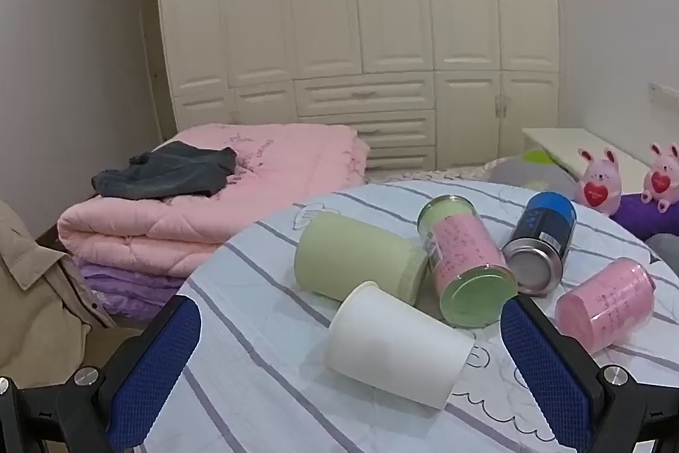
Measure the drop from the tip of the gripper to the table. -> 13.5 cm
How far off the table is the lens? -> 21.9 cm
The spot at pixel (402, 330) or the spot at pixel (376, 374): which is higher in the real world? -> the spot at pixel (402, 330)
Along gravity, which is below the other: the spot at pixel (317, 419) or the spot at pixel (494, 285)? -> the spot at pixel (317, 419)
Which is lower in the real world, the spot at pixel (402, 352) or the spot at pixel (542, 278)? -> the spot at pixel (542, 278)
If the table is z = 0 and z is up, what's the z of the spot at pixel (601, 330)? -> 3.5 cm
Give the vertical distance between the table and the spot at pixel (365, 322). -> 5.9 cm
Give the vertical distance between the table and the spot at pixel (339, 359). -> 3.8 cm
